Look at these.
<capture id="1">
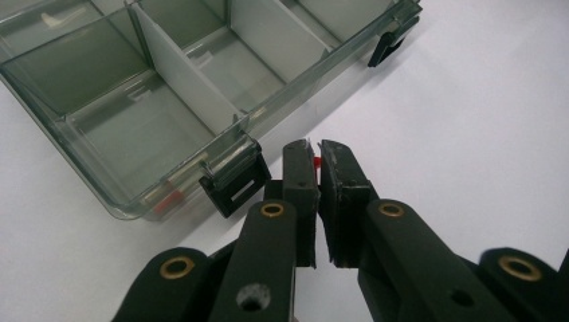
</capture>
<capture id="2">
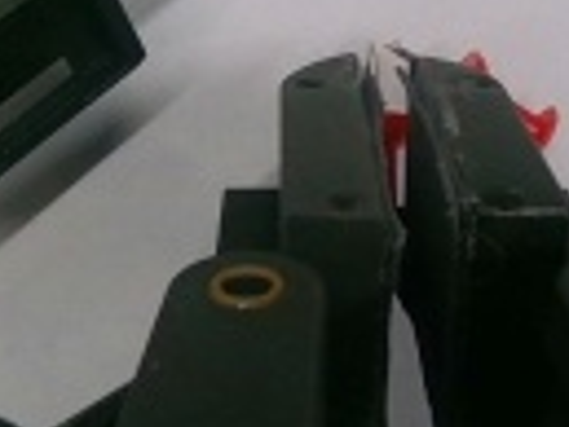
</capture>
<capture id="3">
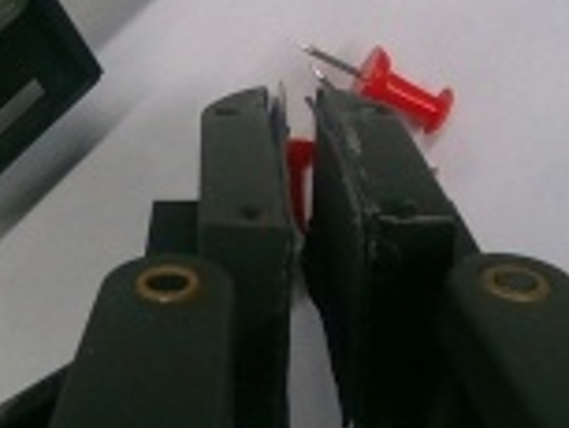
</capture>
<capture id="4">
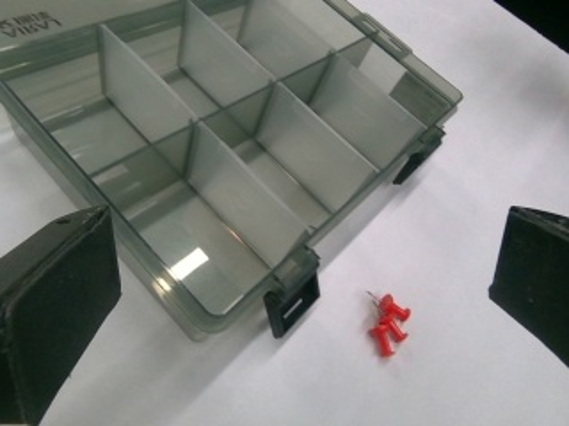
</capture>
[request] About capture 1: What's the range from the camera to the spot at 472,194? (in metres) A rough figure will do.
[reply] The z-distance from the camera to the spot at 472,194 is 0.16 m.
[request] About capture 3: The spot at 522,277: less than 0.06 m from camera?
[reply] no
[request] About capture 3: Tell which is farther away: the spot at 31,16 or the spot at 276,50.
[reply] Between the spot at 31,16 and the spot at 276,50, the greater distance from the camera belongs to the spot at 276,50.
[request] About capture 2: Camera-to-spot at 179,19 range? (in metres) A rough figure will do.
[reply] Along the camera's viewing axis, the spot at 179,19 is 0.11 m out.
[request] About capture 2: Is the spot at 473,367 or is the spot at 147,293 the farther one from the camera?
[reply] Out of the spot at 473,367 and the spot at 147,293, the one further from the camera is the spot at 147,293.
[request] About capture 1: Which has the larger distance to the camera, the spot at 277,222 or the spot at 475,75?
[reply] Checking the spot at 277,222 against the spot at 475,75, the farther from the camera turns out to be the spot at 475,75.
